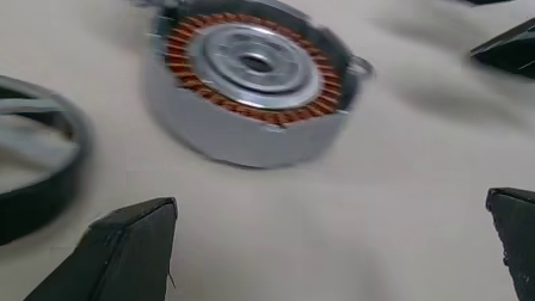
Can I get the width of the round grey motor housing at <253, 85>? ~0.08 m
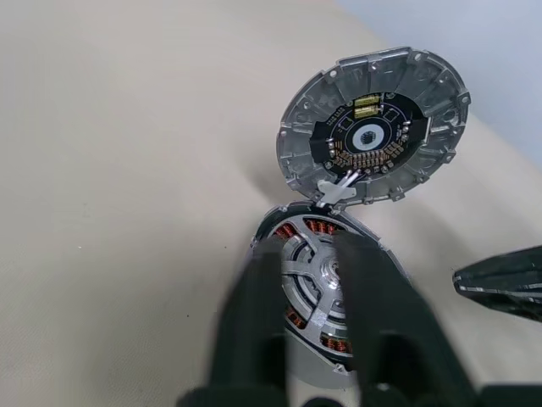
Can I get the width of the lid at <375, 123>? ~0.09 m
